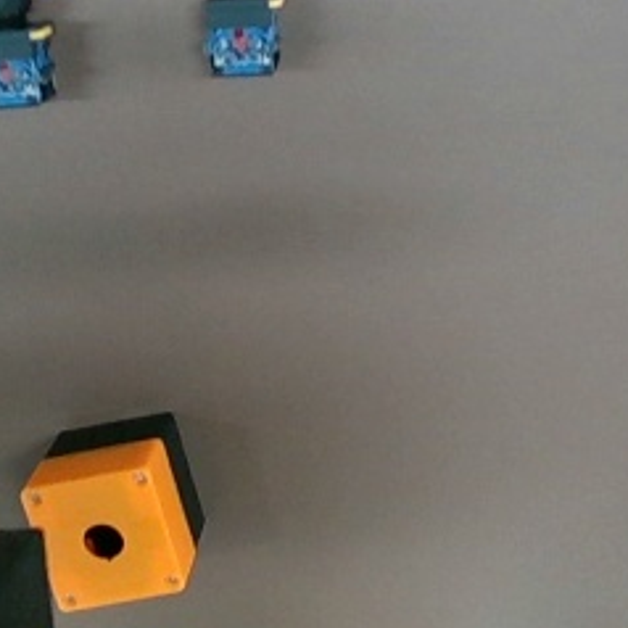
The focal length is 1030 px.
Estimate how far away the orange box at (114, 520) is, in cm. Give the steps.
Real span: about 9.8 cm
Edge pixels: (95, 425), (130, 599)
Span in the image = sqrt((130 - 95)^2 + (599 - 425)^2) = 177 px
Depth = focal length * real span / span in the image = 1030 * 9.8 / 177 = 57.0 cm
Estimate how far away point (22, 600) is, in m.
0.143
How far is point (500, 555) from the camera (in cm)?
62.5
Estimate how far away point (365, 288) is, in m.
0.581
